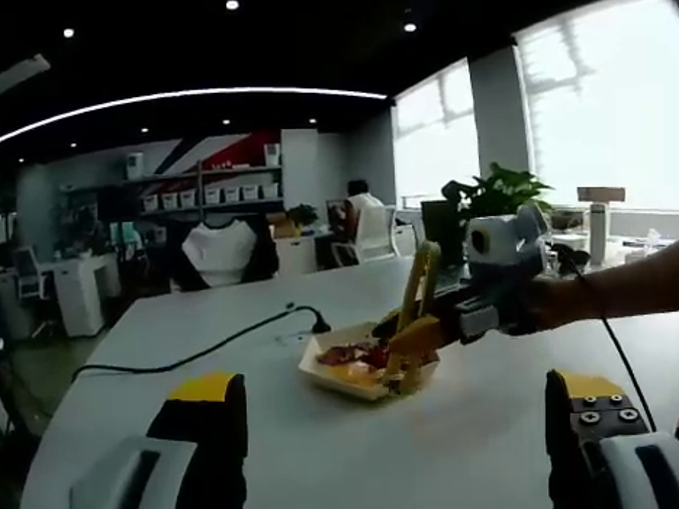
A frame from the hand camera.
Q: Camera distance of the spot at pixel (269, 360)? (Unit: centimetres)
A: Its depth is about 49.2 centimetres.
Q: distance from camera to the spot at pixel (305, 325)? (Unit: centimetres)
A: I'd say 64.4 centimetres.
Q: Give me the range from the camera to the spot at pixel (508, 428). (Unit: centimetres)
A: It's about 25.0 centimetres away.
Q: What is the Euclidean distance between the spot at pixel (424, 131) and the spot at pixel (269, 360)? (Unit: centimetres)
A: approx 368.4 centimetres
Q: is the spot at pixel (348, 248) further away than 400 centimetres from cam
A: no
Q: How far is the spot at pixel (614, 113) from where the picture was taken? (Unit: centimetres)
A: Close to 133.4 centimetres.
